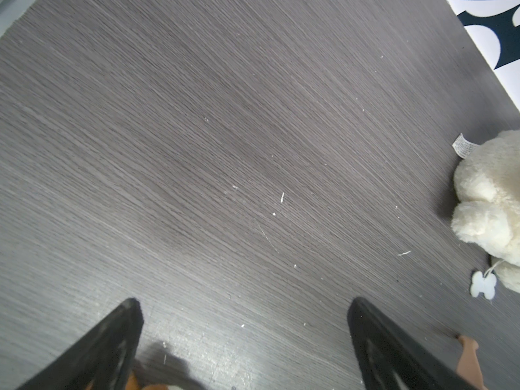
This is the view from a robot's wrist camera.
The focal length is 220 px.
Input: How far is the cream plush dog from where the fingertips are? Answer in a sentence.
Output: I'd put it at 12.1 inches.
